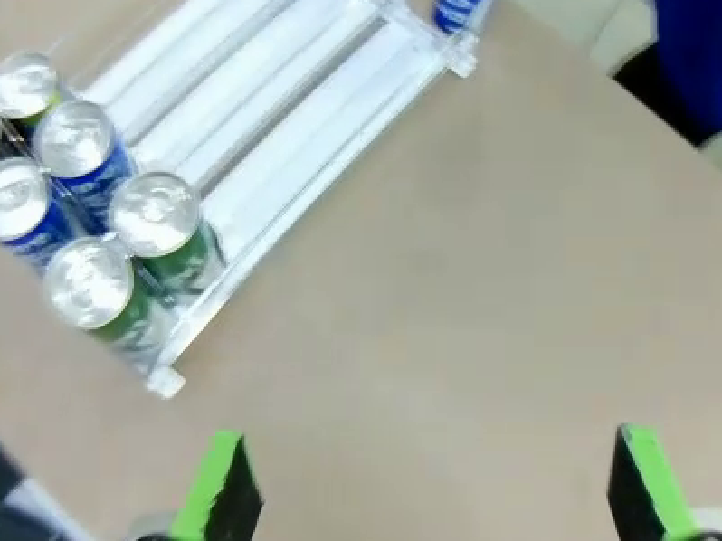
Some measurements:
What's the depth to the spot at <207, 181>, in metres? Its depth is about 0.509 m.
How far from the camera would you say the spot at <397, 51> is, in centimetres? Roughly 54.8 cm from the viewpoint.
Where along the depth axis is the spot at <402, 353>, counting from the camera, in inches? I'd estimate 19.4 in.
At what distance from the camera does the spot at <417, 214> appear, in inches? Around 20.5 in.
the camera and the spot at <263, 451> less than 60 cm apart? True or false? True.
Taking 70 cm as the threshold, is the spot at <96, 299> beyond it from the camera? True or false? False.
